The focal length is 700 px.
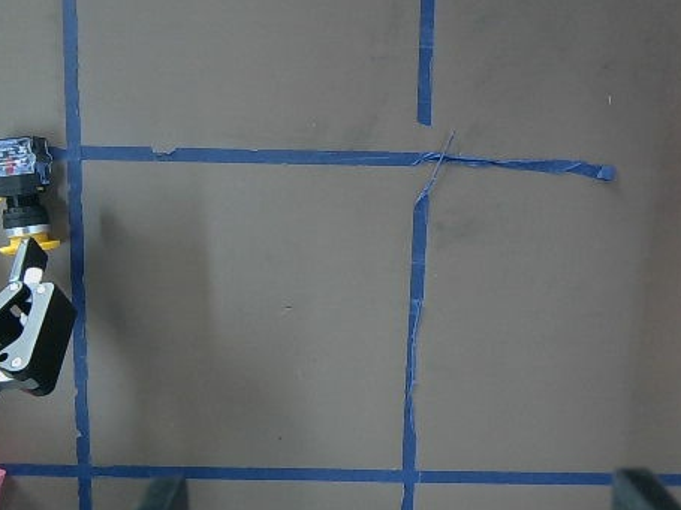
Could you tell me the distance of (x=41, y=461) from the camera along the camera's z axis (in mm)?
523

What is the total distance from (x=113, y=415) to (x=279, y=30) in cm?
30.2

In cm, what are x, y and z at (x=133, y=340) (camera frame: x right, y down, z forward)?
(-15.0, 6.2, 50.6)

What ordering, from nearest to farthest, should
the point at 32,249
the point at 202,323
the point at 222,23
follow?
the point at 32,249 < the point at 222,23 < the point at 202,323

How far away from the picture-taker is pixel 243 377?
1.677 feet

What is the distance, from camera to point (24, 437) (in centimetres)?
51.9

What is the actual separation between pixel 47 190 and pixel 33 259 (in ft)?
0.261

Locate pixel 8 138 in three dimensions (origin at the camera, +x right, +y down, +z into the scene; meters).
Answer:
(-0.219, -0.077, 0.457)

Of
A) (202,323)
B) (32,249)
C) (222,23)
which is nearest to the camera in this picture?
(32,249)

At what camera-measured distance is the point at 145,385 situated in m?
0.512

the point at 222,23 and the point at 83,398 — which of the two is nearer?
the point at 222,23

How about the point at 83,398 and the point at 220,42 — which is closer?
the point at 220,42

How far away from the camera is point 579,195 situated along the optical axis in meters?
0.487

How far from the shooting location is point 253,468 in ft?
1.720

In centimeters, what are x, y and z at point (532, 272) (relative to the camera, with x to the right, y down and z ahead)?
(13.7, 1.3, 49.7)

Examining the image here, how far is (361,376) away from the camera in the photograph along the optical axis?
51.1 cm

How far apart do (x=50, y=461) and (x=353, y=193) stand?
30.2 cm

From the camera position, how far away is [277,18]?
465 millimetres

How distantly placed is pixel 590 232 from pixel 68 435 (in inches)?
16.09

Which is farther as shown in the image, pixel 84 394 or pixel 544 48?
pixel 84 394

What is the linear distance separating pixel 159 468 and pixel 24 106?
0.914 ft

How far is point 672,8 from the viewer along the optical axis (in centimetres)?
46.4

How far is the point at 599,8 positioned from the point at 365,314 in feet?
0.868
